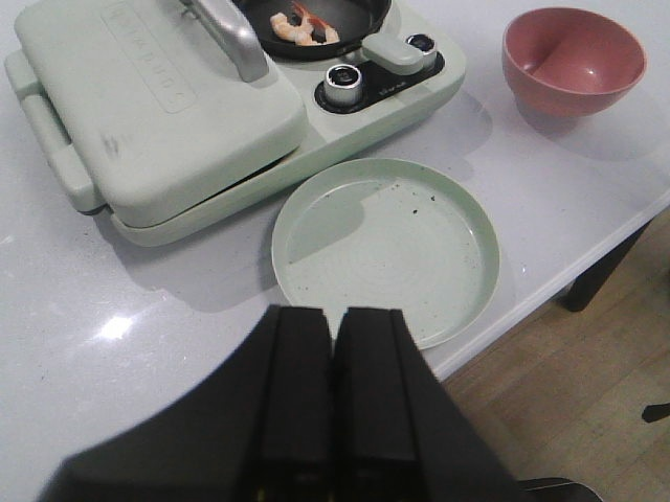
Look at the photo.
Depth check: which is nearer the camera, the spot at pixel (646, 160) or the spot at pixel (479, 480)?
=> the spot at pixel (479, 480)
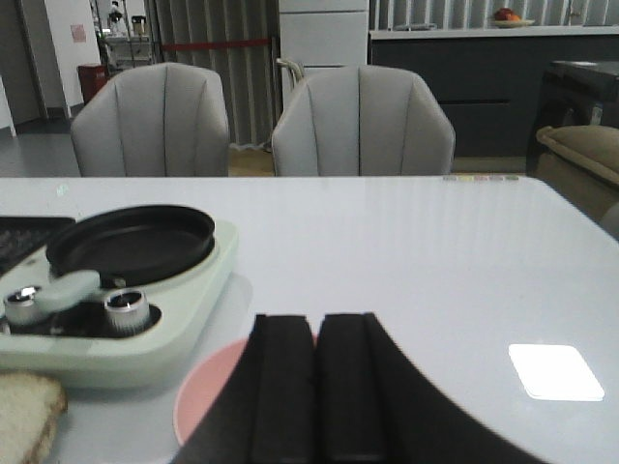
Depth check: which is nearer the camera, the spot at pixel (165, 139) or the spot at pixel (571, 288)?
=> the spot at pixel (571, 288)
